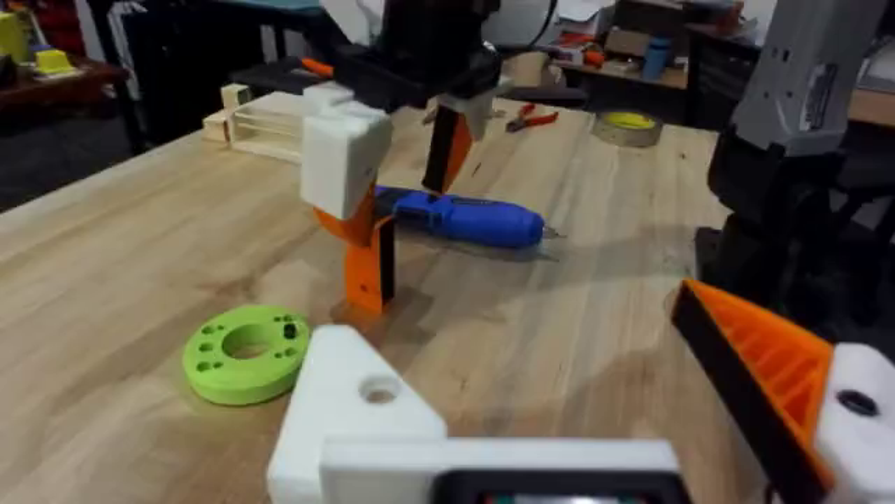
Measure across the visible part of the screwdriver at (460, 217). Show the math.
Real size ≈ 4.3 cm
Edge pixels: (457, 239), (463, 198)
Size in pixels = sqrt((463 - 457)^2 + (239 - 198)^2) = 41 px
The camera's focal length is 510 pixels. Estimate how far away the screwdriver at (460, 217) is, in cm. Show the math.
Distance = focal length * real size / size in pixels = 510 * 4.3 / 41 = 53.5 cm
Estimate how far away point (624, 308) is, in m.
0.456
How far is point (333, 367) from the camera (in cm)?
13.6
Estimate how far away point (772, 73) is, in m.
0.368
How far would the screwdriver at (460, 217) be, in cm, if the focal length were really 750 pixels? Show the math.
Distance = focal length * real size / size in pixels = 750 * 4.3 / 41 = 78.7 cm
